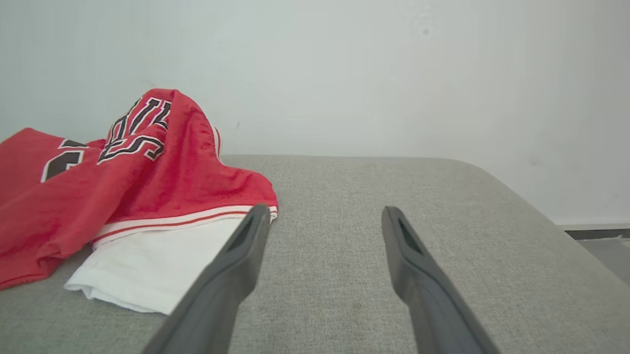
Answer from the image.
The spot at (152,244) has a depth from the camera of 24 cm.
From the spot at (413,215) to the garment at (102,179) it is 30 cm.
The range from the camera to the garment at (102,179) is 24 cm.
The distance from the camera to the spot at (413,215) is 31 cm.
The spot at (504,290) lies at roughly 23 cm from the camera.
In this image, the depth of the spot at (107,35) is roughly 52 cm.
